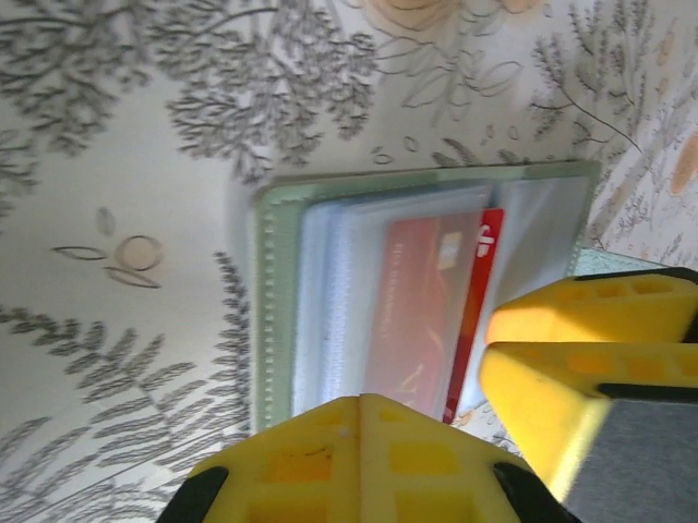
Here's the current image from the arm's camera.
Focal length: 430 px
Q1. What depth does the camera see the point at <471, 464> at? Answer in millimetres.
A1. 63 millimetres

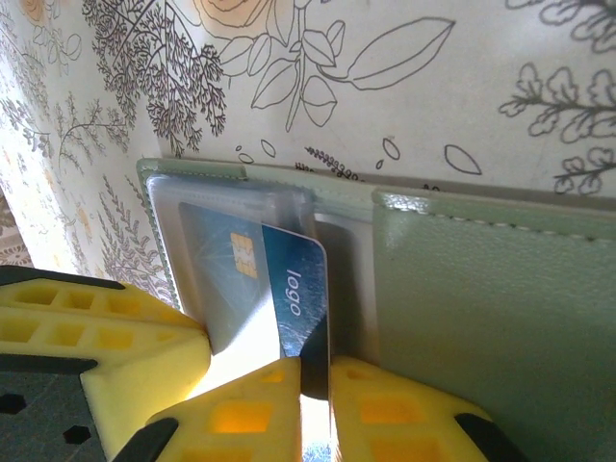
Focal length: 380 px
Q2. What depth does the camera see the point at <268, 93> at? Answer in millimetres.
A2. 86 millimetres

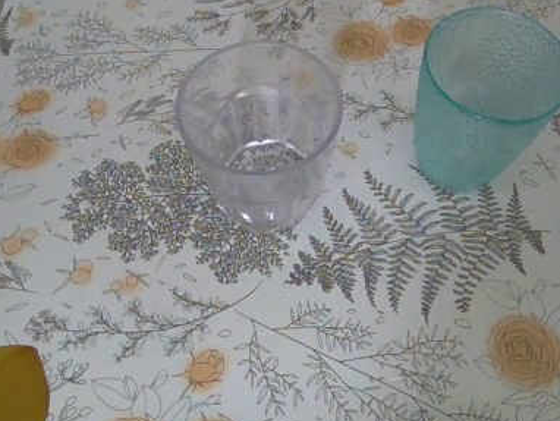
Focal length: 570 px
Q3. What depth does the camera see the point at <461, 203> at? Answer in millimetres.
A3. 355 millimetres

